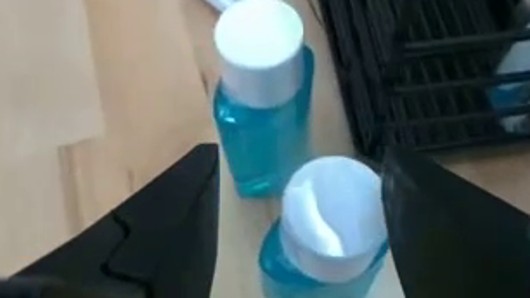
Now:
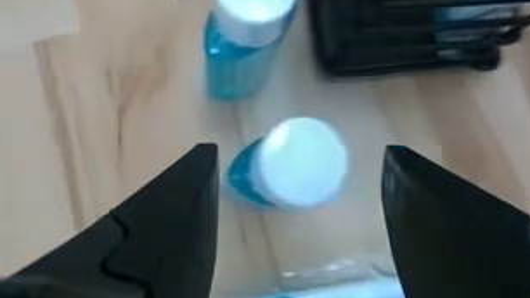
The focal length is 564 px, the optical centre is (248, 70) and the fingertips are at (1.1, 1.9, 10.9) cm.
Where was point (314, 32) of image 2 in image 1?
[350, 119]
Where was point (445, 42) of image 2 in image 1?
[501, 109]
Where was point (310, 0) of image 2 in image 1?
[342, 85]
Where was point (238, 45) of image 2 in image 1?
[250, 108]
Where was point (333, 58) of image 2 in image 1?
[372, 142]
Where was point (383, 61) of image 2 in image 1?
[430, 140]
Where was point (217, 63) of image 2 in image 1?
[233, 136]
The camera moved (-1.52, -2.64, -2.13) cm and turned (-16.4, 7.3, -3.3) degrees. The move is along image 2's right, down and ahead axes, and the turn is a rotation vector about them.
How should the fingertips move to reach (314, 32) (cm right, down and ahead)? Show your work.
Match in image 1: (350, 119)
Lens distortion: small
Corrected for the turn = (350, 119) rotated by (16.4, -7.3, 3.3) degrees = (279, -40)
Shift in y = -40 − 32 = -72 px
Pixels from centre = -40 − 70 = -110 px
Depth = (focal length × move down − pixels from centre × move ahead) / shift = (564 × (-2.64) − (-110) × (-2.13)) / (-72) = (-1488.96 − 234.3) / (-72) = -1723.26 / (-72) = 23.9 cm
Right of the camera = (x − centre x) × depth / focal length = (314 − 248) × 23.9 / 564 = 2.8 cm
Down from the camera = (y − centre y) × depth / focal length = (32 − 70) × 23.9 / 564 = -1.6 cm
Offset = (right, down, depth) − fingertips = (2.8, -1.6, 23.9) − (1.1, 1.9, 10.9) = (1.7, -3.5, 13.0) cm
If I closed now, would that point be between the fingertips? no
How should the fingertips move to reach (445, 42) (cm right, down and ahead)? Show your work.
Match in image 1: (501, 109)
Lens distortion: small
Corrected for the turn = (501, 109) rotated by (16.4, -7.3, 3.3) degrees = (424, -40)
Shift in y = -40 − 42 = -82 px
Pixels from centre = -40 − 70 = -110 px
Depth = (focal length × move down − pixels from centre × move ahead) / shift = (564 × (-2.64) − (-110) × (-2.13)) / (-82) = (-1488.96 − 234.3) / (-82) = -1723.26 / (-82) = 21.0 cm
Right of the camera = (x − centre x) × depth / focal length = (445 − 248) × 21.0 / 564 = 7.3 cm
Down from the camera = (y − centre y) × depth / focal length = (42 − 70) × 21.0 / 564 = -1.0 cm
Offset = (right, down, depth) − fingertips = (7.3, -1.0, 21.0) − (1.1, 1.9, 10.9) = (6.2, -2.9, 10.1) cm
If I closed now, would that point be between the fingertips? no
